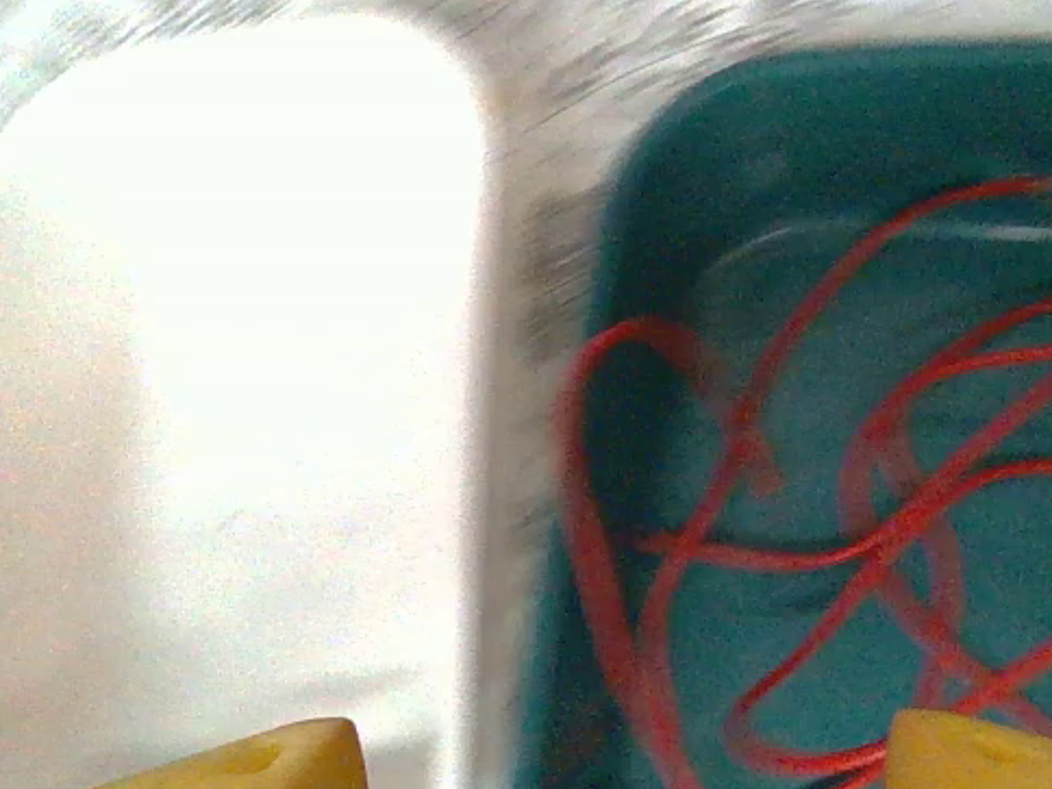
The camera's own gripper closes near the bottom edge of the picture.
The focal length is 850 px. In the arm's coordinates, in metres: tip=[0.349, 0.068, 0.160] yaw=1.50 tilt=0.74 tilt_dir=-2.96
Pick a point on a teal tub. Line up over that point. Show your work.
Teal tub: pixel (783, 153)
Spot straight below the gripper: (743, 705)
Error right in the picture ≈ 0.022 m
Error up in the picture ≈ 0.138 m
Picture right, in the arm's axes = (cos(yaw), sin(yaw)) = (cos(1.50), sin(1.50)) = (0.071, 0.997)
Picture up, in the arm's axes = (-sin(yaw), cos(yaw)) = (-0.997, 0.071)
Move = error right · picture right + error up · picture up = 0.022 · (0.071, 0.997) + 0.138 · (-0.997, 0.071) = (-0.136, 0.032) m
Target = tip + move = (0.349, 0.068) + (-0.136, 0.032) = (0.213, 0.100) m
Length of the move = √((-0.136)² + 0.032²) = 0.140 m
Already lined up (within 0.02 m)? 0.140 ≥ 0.02, so no
